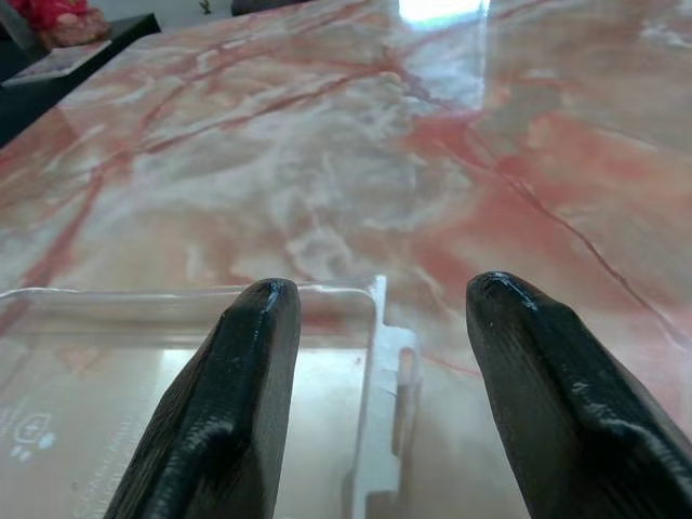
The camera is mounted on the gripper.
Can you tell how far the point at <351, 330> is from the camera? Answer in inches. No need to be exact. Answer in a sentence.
The picture puts the point at <351, 330> at a depth of 6 in.
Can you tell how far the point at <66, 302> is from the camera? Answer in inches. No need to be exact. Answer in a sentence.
The picture puts the point at <66, 302> at a depth of 8 in.
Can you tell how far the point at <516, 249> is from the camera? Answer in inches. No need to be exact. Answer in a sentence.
The picture puts the point at <516, 249> at a depth of 7 in.
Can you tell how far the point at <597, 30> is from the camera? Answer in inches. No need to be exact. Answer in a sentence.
The picture puts the point at <597, 30> at a depth of 13 in.
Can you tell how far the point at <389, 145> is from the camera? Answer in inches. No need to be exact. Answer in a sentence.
The picture puts the point at <389, 145> at a depth of 10 in.
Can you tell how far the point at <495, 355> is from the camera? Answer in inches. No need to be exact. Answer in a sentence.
The picture puts the point at <495, 355> at a depth of 3 in.
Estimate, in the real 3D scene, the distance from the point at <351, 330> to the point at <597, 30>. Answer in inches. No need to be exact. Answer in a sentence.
The direct distance between the point at <351, 330> and the point at <597, 30> works out to 13 in.
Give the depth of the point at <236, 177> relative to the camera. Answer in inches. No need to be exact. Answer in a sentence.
Along the camera's viewing axis, the point at <236, 177> is 10 in out.
